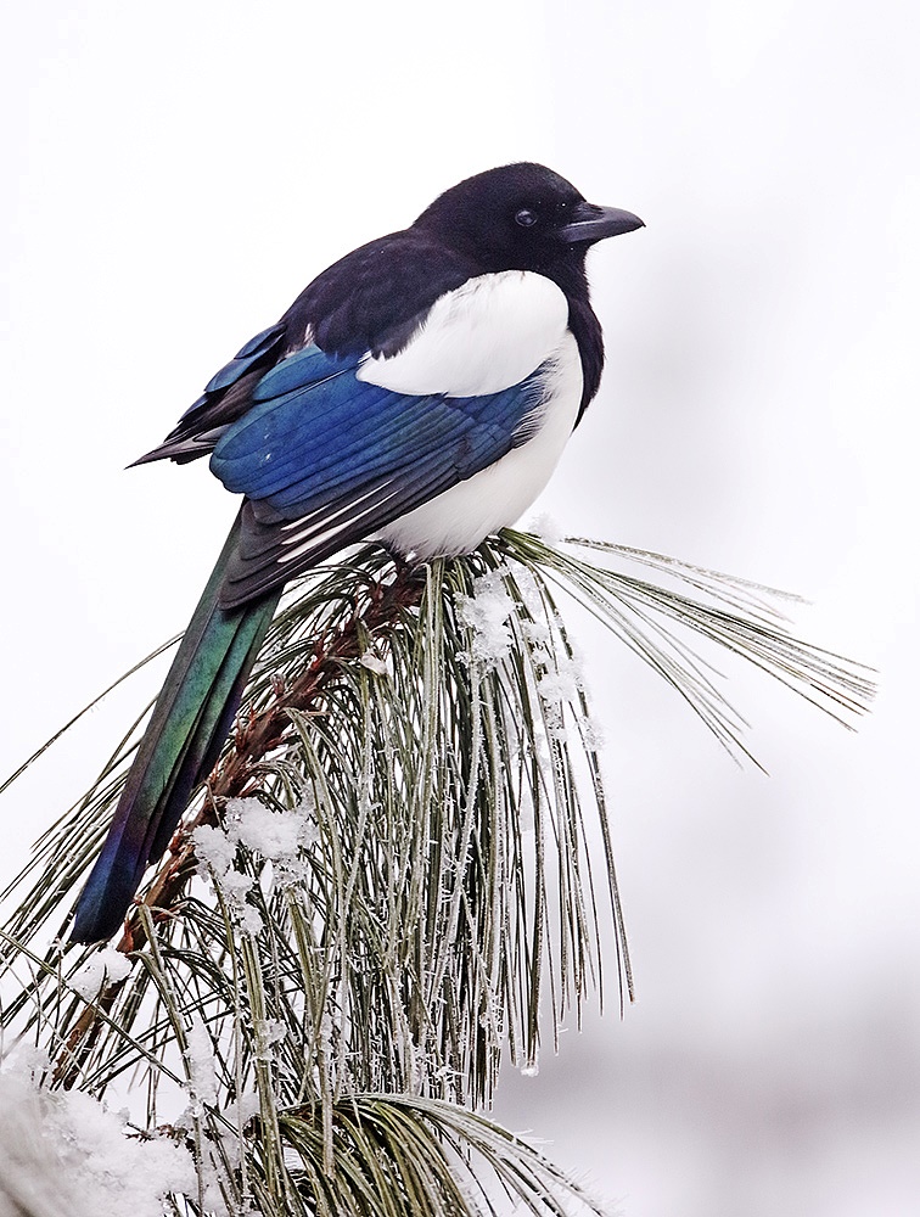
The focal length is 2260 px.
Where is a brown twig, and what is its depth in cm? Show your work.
Position in the image: (240, 781)
Edge pixels: (54, 1077), (400, 562)
Size in the image = sqrt((400 - 54)^2 + (1077 - 562)^2) = 620 px
True size ≈ 22.7 cm
Depth = focal length * true size / size in the image = 2260 * 22.7 / 620 = 82.7 cm
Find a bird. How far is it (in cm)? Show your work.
Position in the image: (369, 448)
Edge pixels: (71, 935), (564, 180)
Size in the image = sqrt((564 - 71)^2 + (935 - 180)^2) = 902 px
True size ≈ 39.2 cm
Depth = focal length * true size / size in the image = 2260 * 39.2 / 902 = 98.2 cm
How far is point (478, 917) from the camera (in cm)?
81.3
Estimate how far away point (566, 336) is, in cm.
106.0
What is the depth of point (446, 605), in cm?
87.0
